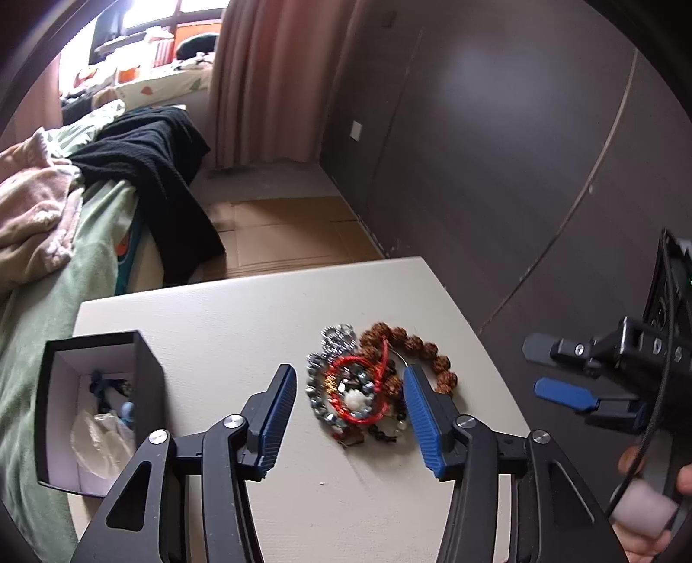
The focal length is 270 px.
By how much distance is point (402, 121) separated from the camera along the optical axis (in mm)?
784

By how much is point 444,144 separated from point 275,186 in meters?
0.909

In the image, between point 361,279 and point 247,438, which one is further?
point 361,279

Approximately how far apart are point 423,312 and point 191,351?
0.774ft

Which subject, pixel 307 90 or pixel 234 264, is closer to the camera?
pixel 234 264

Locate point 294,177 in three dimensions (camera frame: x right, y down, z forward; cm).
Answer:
(-30.2, -69.4, 136.0)

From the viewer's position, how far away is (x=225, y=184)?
1.201 meters

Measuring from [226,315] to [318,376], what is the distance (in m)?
0.103

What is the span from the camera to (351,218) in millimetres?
1195

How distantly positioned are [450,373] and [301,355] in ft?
0.437

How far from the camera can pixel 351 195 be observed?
122.2cm

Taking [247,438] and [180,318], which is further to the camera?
[180,318]

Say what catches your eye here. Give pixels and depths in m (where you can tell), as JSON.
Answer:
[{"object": "silver chain", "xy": [337, 342]}, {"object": "red cord bracelet", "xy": [359, 390]}, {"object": "brown bead bracelet", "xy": [415, 351]}, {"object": "black box", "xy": [104, 407]}, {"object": "white table", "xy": [216, 312], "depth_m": 0.231}]

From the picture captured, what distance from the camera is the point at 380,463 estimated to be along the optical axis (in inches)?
6.95

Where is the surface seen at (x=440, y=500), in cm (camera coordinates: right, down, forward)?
(7.3, 15.8, 15.9)

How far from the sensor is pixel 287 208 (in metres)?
1.148

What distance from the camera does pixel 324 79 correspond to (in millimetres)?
1039

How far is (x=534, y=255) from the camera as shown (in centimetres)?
48.2
